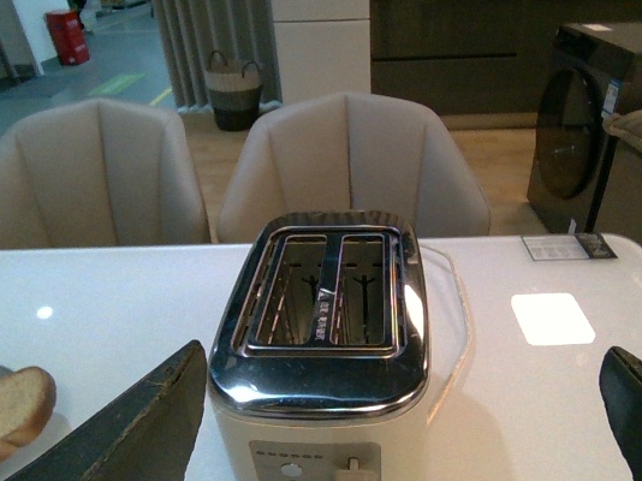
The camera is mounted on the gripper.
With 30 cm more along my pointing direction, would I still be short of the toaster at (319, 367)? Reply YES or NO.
NO
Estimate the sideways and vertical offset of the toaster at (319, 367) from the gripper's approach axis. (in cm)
left: 3.7 cm, down: 14.8 cm
